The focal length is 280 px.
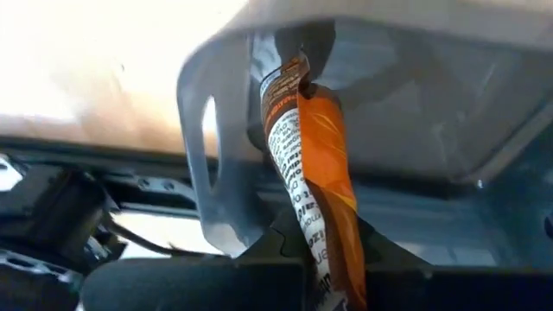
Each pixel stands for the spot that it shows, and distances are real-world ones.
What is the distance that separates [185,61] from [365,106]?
118mm

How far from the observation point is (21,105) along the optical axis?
0.210 metres

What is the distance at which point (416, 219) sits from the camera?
23.0 centimetres

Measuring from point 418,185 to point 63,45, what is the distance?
10.81 inches

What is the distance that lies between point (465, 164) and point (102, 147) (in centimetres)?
29.6

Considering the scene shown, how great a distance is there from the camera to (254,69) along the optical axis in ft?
0.567

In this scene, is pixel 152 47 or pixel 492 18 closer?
pixel 492 18

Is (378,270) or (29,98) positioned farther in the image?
(29,98)

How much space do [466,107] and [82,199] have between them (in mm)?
284

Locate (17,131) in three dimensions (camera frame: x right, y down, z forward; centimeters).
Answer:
(-21.9, -2.2, 23.2)

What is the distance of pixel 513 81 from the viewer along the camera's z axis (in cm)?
16.3

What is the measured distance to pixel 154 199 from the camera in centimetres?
25.7

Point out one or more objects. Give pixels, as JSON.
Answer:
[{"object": "orange packet", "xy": [311, 181]}]

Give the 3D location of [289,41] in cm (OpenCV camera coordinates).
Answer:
(0.6, -6.6, 15.7)

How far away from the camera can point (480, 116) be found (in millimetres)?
183

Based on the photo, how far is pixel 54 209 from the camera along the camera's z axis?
198 mm

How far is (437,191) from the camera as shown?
9.23 inches

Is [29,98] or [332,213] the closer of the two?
[332,213]
